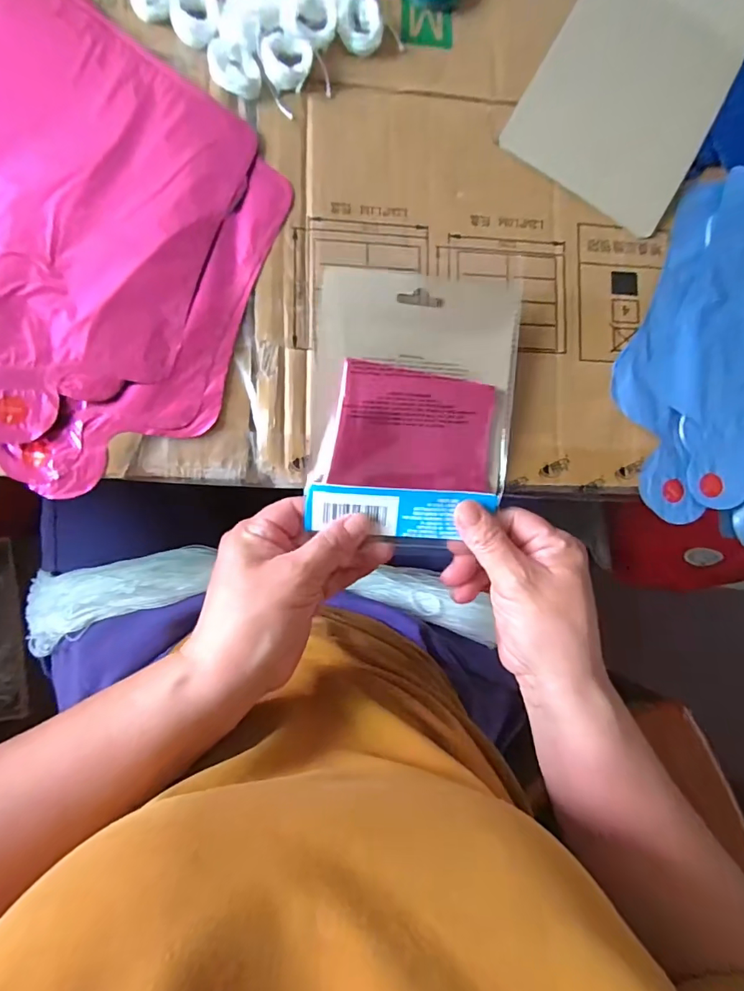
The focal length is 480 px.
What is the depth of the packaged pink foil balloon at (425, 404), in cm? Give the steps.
Edge pixels: (420, 274), (398, 537)
True span ≈ 15.6 cm
Apparent span = √((420 − 398)² + (537 − 274)²) = 264 px
Distance from the camera = focal length × true span / apparent span = 480 × 15.6 / 264 = 28.4 cm
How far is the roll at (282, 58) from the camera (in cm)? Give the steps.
Edge pixels: (280, 30), (280, 94)
True span ≈ 3.8 cm
Apparent span = 94 − 30 = 64 px
Distance from the camera = focal length × true span / apparent span = 480 × 3.8 / 64 = 28.5 cm
